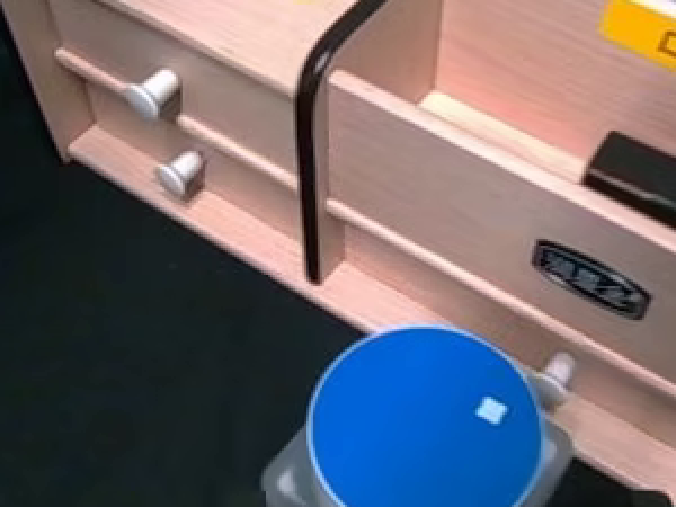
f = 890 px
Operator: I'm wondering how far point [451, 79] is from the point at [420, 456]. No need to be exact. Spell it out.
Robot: one hundred twenty-six millimetres
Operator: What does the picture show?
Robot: It shows a light wooden organizer with drawers on a dark surface, with a round blue-topped object in front of it.
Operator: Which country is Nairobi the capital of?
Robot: Nairobi is the capital of Kenya.
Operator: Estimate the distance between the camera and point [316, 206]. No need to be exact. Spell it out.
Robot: two hundred fifty-two millimetres
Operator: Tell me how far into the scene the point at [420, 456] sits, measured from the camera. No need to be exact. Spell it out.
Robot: one hundred ninety-six millimetres
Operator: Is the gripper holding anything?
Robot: No gripper fingers are clearly visible, so I can't tell whether anything is being held.
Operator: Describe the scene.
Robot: A light wooden desktop organizer with small drawers and pale round knobs stands on a dark surface. One section has an open top with a black object inside and a dark oval badge on the front. In the foreground is a round blue disc with a small white mark, set on a translucent grey base.
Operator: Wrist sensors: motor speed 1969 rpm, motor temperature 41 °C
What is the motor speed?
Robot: The motor speed is 1969 rpm.
